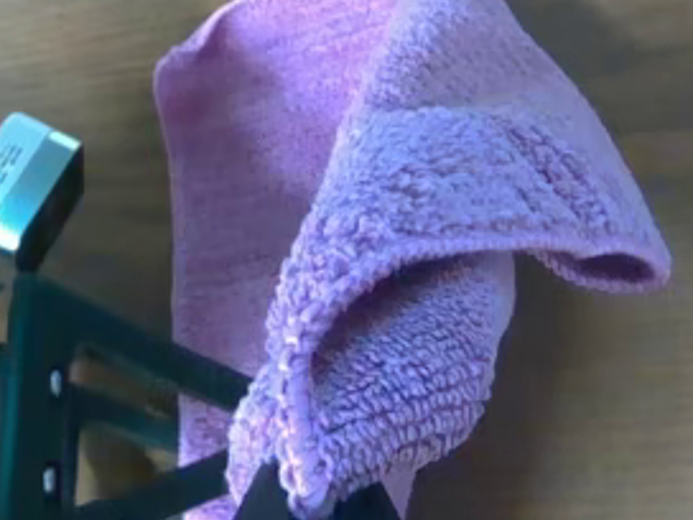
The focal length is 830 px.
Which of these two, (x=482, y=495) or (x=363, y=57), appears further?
(x=363, y=57)

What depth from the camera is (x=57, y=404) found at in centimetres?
18.3

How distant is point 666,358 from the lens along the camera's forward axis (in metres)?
0.266

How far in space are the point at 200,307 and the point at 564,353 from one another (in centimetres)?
13.4

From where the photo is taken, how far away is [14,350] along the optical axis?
0.177m

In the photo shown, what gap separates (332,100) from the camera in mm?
319

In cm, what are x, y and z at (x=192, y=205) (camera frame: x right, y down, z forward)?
(-6.2, -2.2, 32.7)

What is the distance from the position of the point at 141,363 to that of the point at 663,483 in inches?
6.35

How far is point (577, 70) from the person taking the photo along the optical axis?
0.298m

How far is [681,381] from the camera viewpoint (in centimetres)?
26.3

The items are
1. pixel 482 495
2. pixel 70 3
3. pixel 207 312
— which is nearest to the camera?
pixel 482 495

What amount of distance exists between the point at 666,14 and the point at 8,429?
0.252m

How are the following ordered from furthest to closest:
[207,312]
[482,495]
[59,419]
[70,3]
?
[70,3] → [207,312] → [482,495] → [59,419]

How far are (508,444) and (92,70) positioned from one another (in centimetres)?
24.4

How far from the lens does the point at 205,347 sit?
12.17 inches

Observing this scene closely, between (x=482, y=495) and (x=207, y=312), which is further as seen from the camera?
(x=207, y=312)

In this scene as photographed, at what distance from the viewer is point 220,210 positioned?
0.324 meters

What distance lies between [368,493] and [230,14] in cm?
28.4

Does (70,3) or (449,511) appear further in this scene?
(70,3)

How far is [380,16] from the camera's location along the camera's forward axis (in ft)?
1.033

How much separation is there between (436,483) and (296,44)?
176 millimetres

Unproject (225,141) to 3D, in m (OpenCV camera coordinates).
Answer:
(-0.049, -0.048, 0.331)

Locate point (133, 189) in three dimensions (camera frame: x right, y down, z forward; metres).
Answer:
(-0.091, -0.030, 0.346)
